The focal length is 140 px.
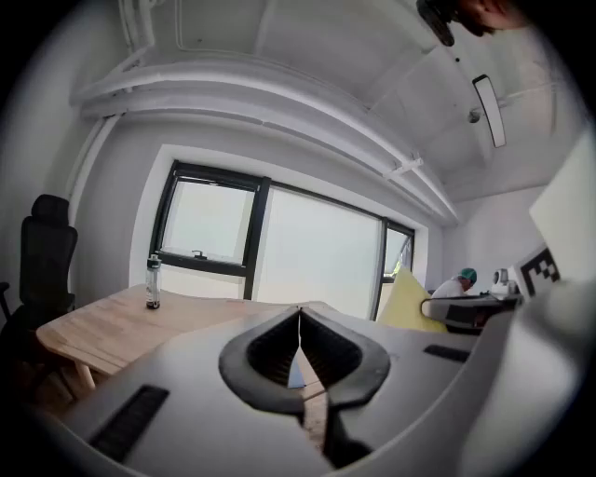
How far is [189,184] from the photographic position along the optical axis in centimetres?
109.5

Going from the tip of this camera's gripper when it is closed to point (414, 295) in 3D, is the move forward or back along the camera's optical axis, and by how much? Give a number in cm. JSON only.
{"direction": "forward", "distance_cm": 5.6}

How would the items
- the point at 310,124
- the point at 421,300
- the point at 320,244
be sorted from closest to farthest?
the point at 421,300
the point at 310,124
the point at 320,244

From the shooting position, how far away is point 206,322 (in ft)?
1.703

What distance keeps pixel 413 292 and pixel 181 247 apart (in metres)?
1.523

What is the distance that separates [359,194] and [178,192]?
5.848 ft

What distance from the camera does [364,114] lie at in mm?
781

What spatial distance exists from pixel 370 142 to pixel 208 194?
4.999 ft

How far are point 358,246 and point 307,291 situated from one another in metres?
0.872

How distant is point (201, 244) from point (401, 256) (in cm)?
297.6

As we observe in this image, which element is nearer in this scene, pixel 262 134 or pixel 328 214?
pixel 262 134

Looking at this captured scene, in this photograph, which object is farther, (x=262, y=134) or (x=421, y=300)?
(x=262, y=134)

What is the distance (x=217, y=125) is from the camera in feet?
2.888

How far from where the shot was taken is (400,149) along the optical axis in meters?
0.892

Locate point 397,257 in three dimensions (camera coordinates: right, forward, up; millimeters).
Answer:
(1750, 2142, -344)

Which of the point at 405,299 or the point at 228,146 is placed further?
the point at 228,146

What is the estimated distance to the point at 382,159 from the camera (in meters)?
1.058

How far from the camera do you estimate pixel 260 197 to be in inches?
49.11

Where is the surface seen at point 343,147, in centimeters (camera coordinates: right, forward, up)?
(37.7, 100.1, 73.7)

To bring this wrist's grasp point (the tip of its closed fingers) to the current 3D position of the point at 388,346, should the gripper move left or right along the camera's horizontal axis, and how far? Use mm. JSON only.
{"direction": "right", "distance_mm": 34}

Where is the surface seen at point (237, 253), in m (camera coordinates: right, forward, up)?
(-0.554, 1.241, -0.148)

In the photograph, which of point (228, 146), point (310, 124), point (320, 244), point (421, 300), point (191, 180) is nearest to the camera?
point (421, 300)

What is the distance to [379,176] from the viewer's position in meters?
1.318

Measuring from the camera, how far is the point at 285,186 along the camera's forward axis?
1377mm

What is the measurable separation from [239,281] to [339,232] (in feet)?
3.967

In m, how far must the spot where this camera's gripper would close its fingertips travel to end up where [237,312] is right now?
0.772

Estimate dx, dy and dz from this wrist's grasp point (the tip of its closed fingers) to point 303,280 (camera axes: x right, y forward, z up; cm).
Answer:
(5.7, 132.6, -39.8)
